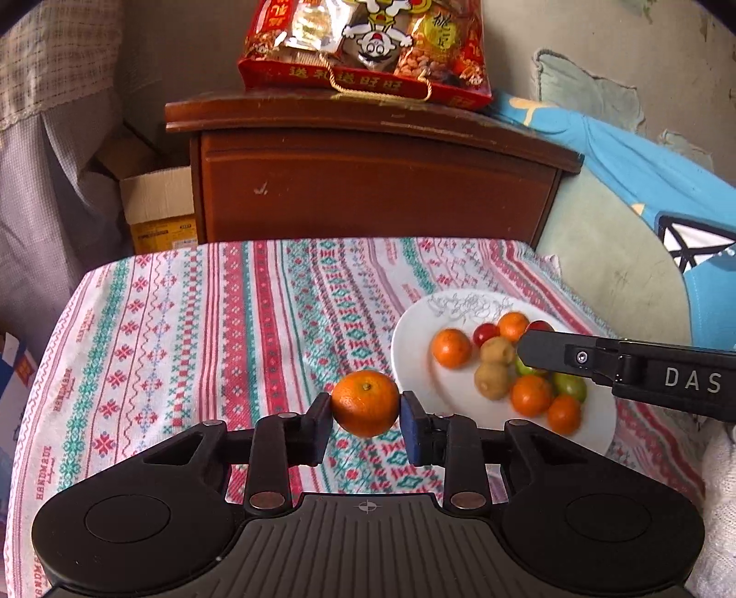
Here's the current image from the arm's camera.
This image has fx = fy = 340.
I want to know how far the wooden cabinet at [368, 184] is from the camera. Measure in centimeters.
34.6 cm

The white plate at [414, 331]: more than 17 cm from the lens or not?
Yes

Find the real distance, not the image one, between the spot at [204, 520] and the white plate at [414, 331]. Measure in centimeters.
23.6 cm

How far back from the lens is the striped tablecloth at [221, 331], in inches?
10.3 in

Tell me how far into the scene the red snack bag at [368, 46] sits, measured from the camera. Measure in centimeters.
38.8 cm

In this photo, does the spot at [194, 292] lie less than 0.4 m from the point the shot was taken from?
Yes

